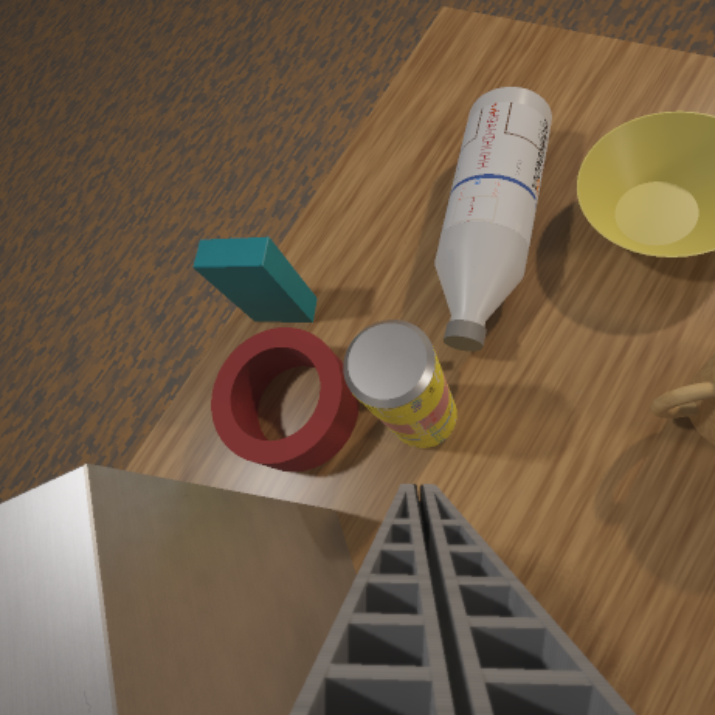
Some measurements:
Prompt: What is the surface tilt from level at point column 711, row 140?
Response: about 51°

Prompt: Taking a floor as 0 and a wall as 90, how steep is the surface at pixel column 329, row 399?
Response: about 0°

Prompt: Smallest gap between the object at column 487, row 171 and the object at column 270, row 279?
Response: about 0.113 m

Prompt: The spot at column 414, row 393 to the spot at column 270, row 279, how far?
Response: about 0.170 m

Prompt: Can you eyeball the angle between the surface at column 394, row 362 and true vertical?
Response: about 90°

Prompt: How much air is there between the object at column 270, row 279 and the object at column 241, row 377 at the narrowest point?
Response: about 0.025 m

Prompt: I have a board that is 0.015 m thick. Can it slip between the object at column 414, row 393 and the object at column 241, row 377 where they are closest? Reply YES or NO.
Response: YES

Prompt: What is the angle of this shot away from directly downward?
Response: about 26°

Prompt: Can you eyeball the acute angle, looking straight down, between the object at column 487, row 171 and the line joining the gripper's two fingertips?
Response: about 77°

